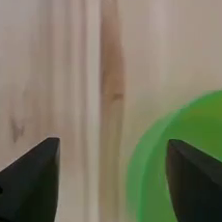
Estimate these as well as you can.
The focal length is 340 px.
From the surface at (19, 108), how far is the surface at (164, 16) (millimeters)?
114mm
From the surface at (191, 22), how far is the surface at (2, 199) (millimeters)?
200mm
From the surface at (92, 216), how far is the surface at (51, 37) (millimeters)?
114mm
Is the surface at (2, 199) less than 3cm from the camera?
No
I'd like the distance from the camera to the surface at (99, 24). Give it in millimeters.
214mm
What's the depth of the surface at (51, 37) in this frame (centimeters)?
20.5cm
